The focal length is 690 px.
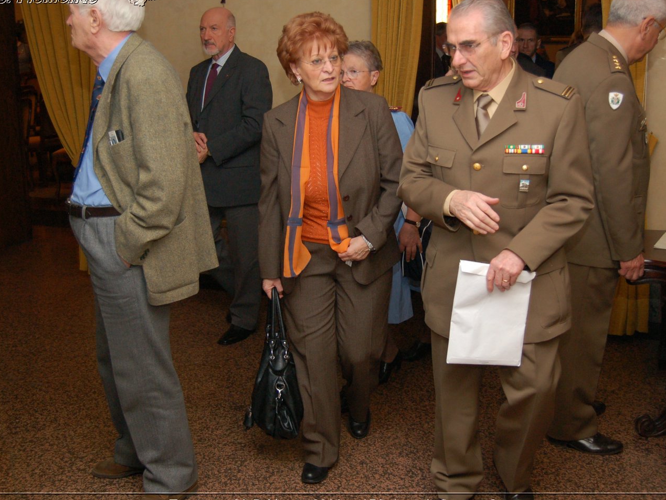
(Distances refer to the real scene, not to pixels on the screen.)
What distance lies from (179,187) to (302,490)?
1.37m

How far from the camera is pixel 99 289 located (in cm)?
259

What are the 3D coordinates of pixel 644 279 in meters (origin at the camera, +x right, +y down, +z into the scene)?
(1.46, 0.14, 3.17)

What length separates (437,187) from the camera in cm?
241

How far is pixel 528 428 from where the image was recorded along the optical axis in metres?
2.51

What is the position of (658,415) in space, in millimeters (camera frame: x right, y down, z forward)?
(1586, 807, 3315)

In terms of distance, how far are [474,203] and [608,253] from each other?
1019 mm

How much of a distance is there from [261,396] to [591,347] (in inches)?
58.7

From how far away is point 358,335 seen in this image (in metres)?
2.97

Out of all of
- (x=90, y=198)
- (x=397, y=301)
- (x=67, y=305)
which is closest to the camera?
(x=90, y=198)

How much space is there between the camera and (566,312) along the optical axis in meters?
2.47

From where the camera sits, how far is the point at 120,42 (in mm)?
2466

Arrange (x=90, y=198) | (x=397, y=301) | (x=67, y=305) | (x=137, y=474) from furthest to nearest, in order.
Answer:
1. (x=67, y=305)
2. (x=397, y=301)
3. (x=137, y=474)
4. (x=90, y=198)

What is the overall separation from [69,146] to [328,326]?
12.6ft

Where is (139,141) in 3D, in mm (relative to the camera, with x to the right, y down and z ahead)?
(-655, -369, 2348)

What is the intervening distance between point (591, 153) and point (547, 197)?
60 cm

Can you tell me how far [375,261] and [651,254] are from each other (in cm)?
141

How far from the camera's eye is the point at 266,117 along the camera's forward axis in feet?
9.56

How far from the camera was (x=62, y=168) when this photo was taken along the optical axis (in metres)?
9.01

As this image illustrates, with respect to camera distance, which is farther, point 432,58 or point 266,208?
point 432,58

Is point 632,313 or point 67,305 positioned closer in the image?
point 632,313

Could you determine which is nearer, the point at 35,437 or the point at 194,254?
the point at 194,254

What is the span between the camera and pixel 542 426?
254 centimetres
